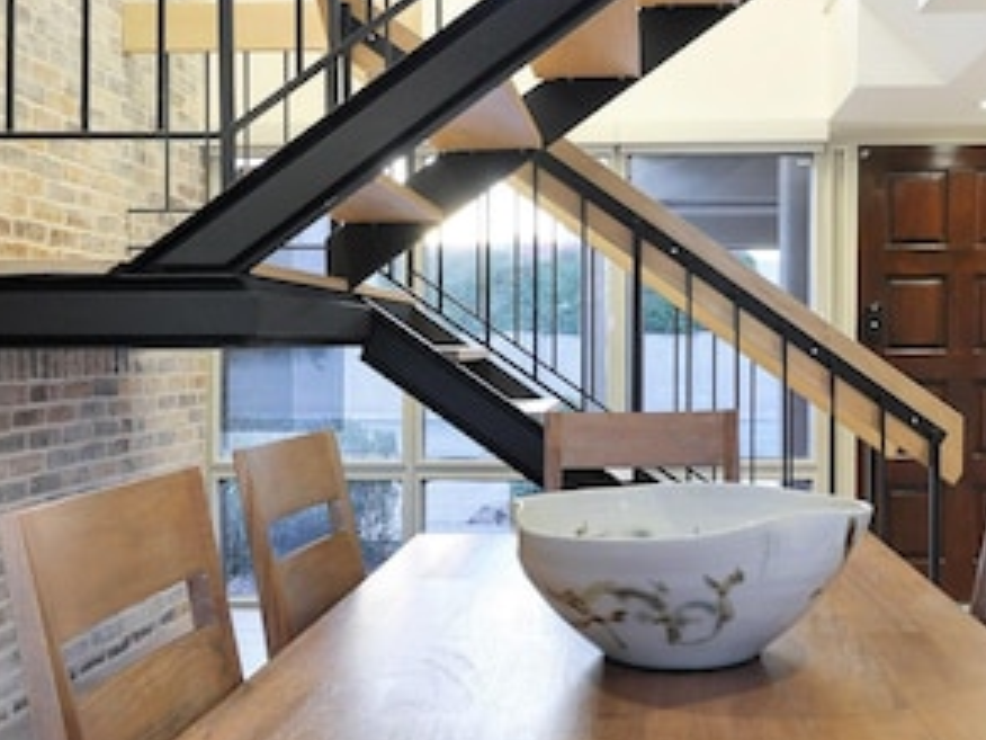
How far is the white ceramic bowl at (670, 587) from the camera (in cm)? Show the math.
Endpoints: (512, 518), (870, 518)
Actual size ≈ 35.6 cm
Size in the image = 870 - 512 = 358 px
Focal length ≈ 1220 px
Depth = focal length * actual size / size in the image = 1220 * 35.6 / 358 = 121.3 cm
